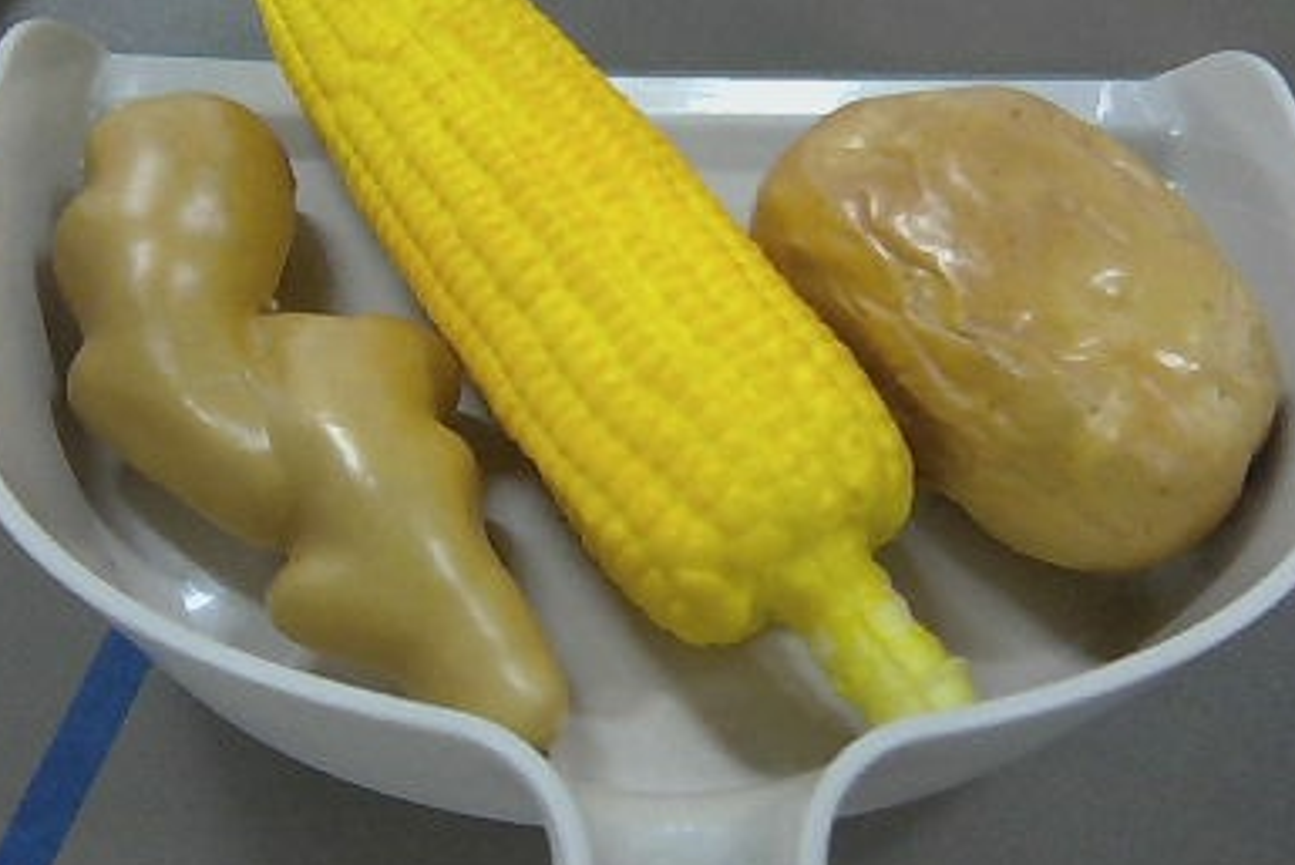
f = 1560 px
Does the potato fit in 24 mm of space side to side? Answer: nope
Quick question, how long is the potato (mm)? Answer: 81 mm
